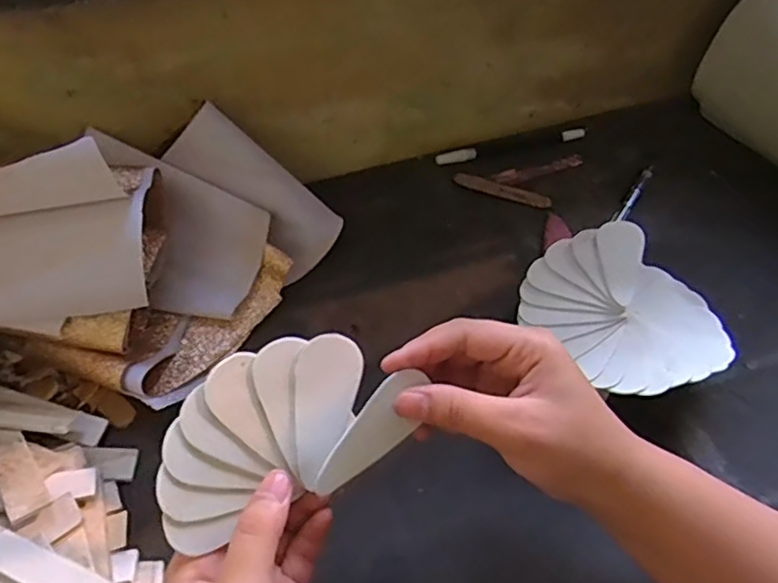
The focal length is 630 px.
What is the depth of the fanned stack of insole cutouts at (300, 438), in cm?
28.3
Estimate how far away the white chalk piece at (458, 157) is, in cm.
57.5
